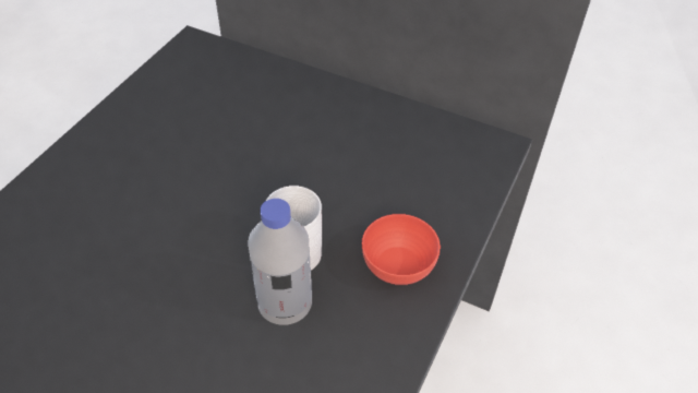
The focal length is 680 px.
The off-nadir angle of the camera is 41 degrees.
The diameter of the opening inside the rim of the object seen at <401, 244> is 0.09 meters.
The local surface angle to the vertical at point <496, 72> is 0 degrees.
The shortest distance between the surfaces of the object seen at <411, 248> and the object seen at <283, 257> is 0.07 meters.
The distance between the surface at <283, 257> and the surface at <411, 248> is 0.22 meters.
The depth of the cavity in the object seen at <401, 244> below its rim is 0.04 meters.
